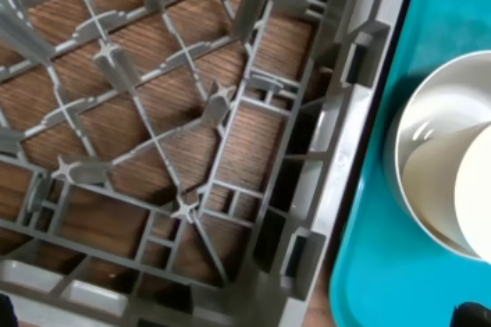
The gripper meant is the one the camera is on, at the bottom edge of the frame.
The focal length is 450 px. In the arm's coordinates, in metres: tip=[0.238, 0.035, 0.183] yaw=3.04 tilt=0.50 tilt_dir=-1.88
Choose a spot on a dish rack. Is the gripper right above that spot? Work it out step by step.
Dish rack: pixel (68, 117)
Spot straight below the gripper: (199, 224)
Gap right in the picture ~ -0.078 m
Gap up in the picture ~ 0.064 m
Picture right, in the arm's axes = (cos(yaw), sin(yaw)) = (cos(3.04), sin(3.04)) = (-0.995, 0.101)
Picture up, in the arm's axes = (-sin(yaw), cos(yaw)) = (-0.101, -0.995)
Move = gap right * picture right + gap up * picture up = -0.078 * (-0.995, 0.101) + 0.064 * (-0.101, -0.995) = (0.071, -0.072) m
Goal = tip + move = (0.238, 0.035) + (0.071, -0.072) = (0.309, -0.037) m
Distance to move = sqrt(0.071**2 + (-0.072)**2) = 0.101 m
Lined up (within 0.02 m)? 0.101 >= 0.02, so no
